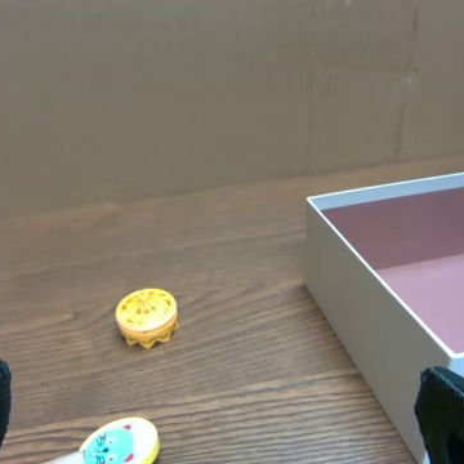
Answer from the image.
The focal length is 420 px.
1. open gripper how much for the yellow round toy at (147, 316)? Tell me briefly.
The yellow round toy at (147, 316) has a width of 4.9cm.
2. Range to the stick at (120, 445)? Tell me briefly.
The stick at (120, 445) lies at roughly 25.0cm from the camera.
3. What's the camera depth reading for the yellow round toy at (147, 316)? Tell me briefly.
The camera sees the yellow round toy at (147, 316) at a depth of 34.2cm.
